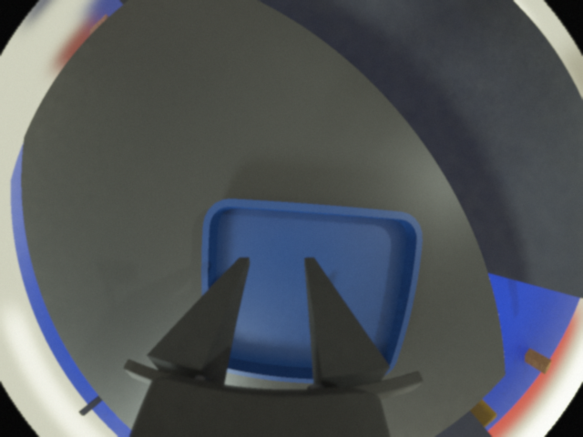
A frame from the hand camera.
Q1. the depth at point column 430, row 240?
1. 71.2 cm
2. 11.1 cm
3. 38.3 cm
4. 20.6 cm
A1. 4

Q2. Camera-to-tray @ column 277, row 281 range?
1. 45.9 cm
2. 9.6 cm
3. 100.5 cm
4. 21.0 cm
A2. 4

Q3. What is the Euclidean distance between point column 191, row 193 and the tray @ column 277, row 281?
1. 9.6 cm
2. 6.7 cm
3. 4.6 cm
4. 13.8 cm
A3. 4

Q4. distance from camera to point column 219, row 135?
1. 46.6 cm
2. 212.4 cm
3. 99.5 cm
4. 21.9 cm
A4. 4

Q5. Estimate the camera's range to point column 191, row 193.
1. 10.5 cm
2. 45.5 cm
3. 21.9 cm
A5. 3

Q6. Estimate the camera's range to point column 217, row 59.
1. 10.9 cm
2. 22.2 cm
3. 15.6 cm
4. 31.6 cm
A6. 2

Q7. How far away does point column 317, row 133 sit from the point where this was shot?
1. 21.4 cm
2. 39.7 cm
3. 73.6 cm
A7. 1

Q8. Point column 337, row 139 is how far from the camera?
1. 21.3 cm
2. 11.0 cm
A8. 1

